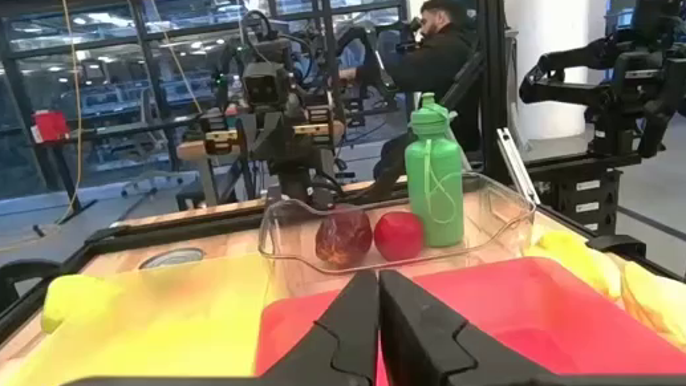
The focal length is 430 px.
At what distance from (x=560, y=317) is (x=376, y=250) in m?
0.262

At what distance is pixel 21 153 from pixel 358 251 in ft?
16.812

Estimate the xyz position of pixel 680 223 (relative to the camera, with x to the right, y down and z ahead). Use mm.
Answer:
(1849, 168, 2336)

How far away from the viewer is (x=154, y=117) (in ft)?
14.439

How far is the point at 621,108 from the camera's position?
76.9 cm

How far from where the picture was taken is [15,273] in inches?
24.02

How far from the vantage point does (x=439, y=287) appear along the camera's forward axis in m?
0.365

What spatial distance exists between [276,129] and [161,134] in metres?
4.213

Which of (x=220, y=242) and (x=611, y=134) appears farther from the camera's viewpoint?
(x=611, y=134)

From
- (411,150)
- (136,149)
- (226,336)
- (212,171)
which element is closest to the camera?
(226,336)

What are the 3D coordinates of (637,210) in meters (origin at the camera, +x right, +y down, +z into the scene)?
(1.779, 0.105, 2.579)

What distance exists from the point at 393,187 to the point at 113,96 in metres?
4.417

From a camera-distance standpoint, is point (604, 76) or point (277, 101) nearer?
point (277, 101)

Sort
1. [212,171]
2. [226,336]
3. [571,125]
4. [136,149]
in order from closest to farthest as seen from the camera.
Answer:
[226,336]
[212,171]
[571,125]
[136,149]

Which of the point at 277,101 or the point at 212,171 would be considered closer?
the point at 277,101

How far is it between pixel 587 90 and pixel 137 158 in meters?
4.418

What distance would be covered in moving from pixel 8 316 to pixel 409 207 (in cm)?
53.3

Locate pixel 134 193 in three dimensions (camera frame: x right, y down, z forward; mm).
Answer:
(-2145, 2, 4399)

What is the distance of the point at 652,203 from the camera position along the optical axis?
2.633m

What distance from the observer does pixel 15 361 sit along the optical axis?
1.473 feet

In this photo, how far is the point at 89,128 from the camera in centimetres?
435.4

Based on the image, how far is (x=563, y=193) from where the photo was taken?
790mm

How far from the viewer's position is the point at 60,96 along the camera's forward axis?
4336mm
